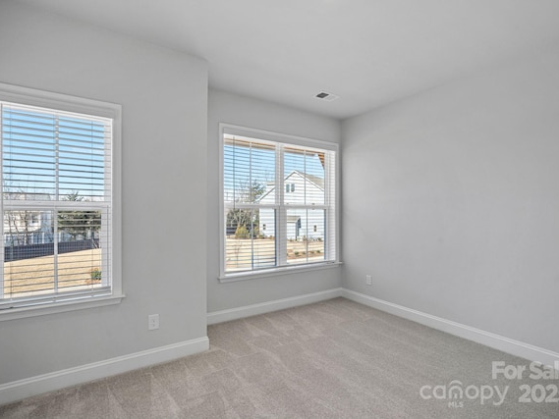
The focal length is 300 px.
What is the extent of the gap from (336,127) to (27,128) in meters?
3.57

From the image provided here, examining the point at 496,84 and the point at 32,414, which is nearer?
the point at 32,414

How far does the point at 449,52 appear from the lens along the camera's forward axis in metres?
2.56

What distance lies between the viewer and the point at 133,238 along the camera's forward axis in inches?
94.0

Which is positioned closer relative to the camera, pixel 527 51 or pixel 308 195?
pixel 527 51

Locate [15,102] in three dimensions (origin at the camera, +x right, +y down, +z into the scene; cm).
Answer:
(-177, -72, 199)

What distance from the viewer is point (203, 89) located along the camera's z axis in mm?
2720

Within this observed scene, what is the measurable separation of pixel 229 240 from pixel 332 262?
5.53 feet

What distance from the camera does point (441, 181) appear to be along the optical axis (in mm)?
3230

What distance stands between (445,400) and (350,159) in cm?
307

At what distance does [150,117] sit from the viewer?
2.47 metres

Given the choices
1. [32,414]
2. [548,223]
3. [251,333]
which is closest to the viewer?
[32,414]

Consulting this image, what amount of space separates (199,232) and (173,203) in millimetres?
346

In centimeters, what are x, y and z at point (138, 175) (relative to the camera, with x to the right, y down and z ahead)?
(-115, -28, 241)

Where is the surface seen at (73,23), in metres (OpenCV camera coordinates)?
(-1.50, -1.36, 2.16)

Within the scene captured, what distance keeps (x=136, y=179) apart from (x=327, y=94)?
234 centimetres

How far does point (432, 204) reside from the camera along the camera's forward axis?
10.9 ft

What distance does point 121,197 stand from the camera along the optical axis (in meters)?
2.33

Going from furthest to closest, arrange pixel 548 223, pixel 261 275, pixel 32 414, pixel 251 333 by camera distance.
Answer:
pixel 261 275, pixel 251 333, pixel 548 223, pixel 32 414

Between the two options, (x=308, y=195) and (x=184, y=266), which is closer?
(x=184, y=266)

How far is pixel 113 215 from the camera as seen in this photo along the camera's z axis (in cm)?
230

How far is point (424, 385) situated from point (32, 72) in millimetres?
3572

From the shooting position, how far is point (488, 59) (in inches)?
105
